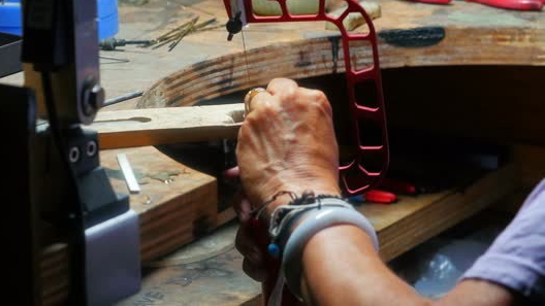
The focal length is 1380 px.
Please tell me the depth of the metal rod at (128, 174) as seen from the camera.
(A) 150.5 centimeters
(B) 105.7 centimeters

B

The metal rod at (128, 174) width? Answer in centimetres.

0.8 centimeters

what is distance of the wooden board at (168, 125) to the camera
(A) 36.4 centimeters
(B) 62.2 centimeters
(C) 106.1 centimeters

C

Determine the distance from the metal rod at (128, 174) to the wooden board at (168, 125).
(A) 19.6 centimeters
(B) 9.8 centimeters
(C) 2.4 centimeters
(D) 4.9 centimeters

D

